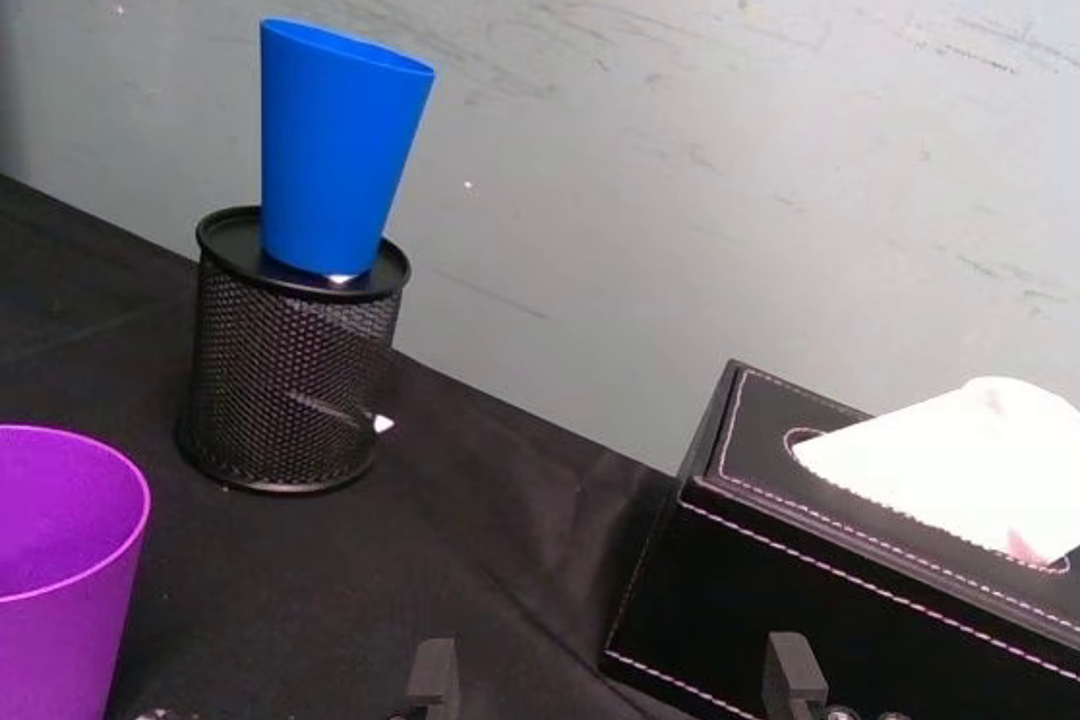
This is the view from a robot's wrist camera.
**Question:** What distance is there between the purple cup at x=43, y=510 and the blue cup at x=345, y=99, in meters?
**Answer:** 0.16 m

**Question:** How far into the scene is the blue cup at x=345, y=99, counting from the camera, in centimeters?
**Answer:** 26 cm

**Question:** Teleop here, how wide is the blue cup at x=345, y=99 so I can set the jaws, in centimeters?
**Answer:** 5 cm

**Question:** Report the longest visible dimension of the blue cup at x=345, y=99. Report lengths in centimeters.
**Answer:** 9 cm

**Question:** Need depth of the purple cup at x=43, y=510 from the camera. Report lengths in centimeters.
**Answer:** 20 cm

